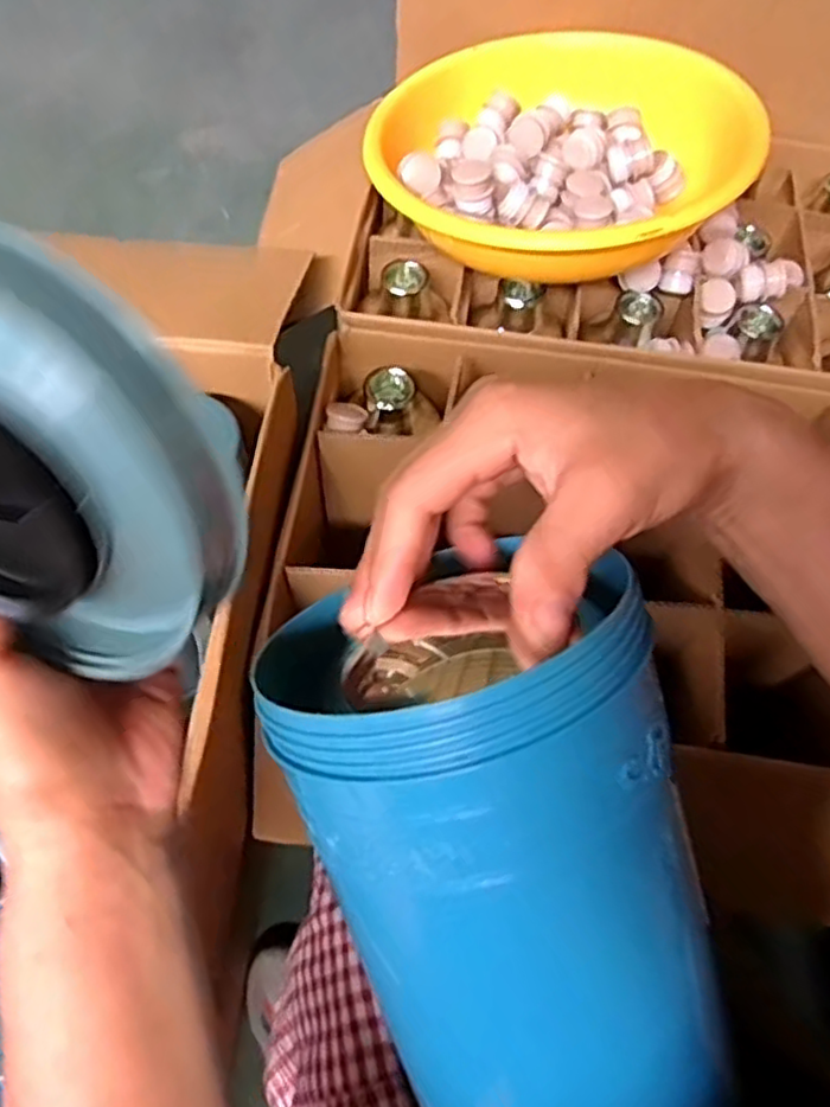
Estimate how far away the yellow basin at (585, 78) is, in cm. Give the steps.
Edges: (363, 168), (771, 139)
Real size ≈ 39.5 cm
Apparent size = √((771 - 363)² + (168 - 139)²) = 409 px
Focal length ≈ 790 px
Depth = focal length · real size / apparent size = 790 · 39.5 / 409 = 76.3 cm
